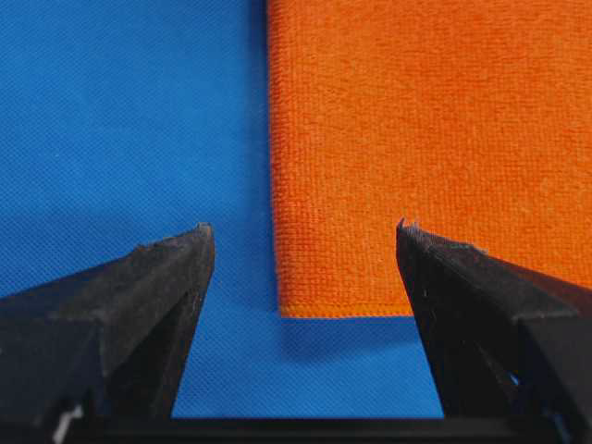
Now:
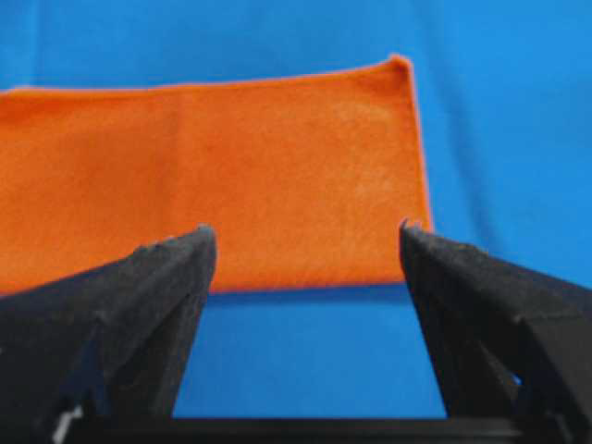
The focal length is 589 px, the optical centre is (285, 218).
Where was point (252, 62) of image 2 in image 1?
out of view
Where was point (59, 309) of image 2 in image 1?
on the gripper
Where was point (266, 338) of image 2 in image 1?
[178, 145]
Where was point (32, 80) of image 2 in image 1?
out of view
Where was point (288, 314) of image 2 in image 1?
[212, 115]
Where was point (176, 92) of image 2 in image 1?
out of view
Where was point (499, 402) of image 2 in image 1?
on the gripper
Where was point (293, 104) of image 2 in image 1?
out of view
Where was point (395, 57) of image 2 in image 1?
out of view
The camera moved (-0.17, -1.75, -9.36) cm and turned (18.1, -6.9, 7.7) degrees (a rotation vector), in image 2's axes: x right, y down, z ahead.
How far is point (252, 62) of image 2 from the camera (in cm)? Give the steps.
Same point in image 1: out of view, so can't triangulate
Depth by eye ~ 39.6 cm
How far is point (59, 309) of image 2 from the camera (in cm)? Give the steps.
Same point in image 1: it moves with the camera, so can't triangulate
Depth by eye ~ 8.5 cm
